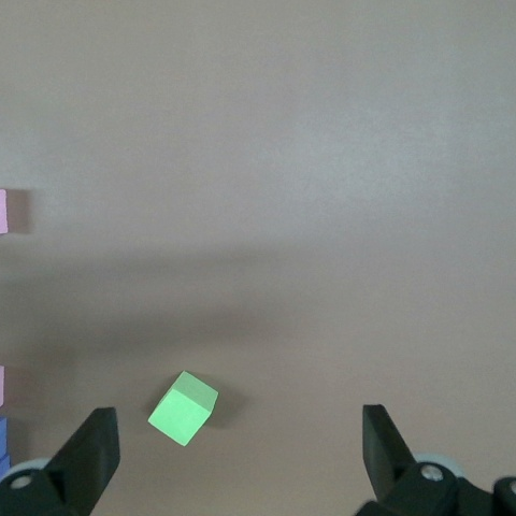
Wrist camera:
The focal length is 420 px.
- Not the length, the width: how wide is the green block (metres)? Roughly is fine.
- Just about 0.06 metres.
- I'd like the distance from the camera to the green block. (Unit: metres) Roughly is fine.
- 0.53 metres, roughly.
